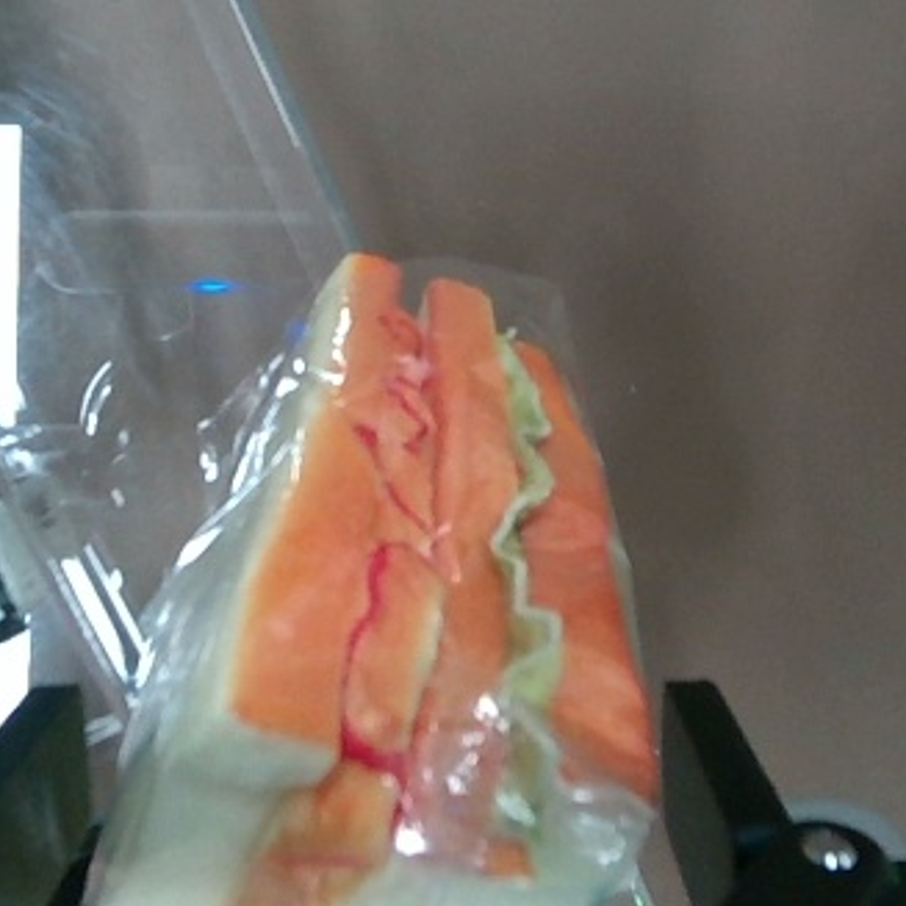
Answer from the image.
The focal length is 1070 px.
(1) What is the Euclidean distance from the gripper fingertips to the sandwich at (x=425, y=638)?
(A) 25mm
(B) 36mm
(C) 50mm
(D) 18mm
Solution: (C)
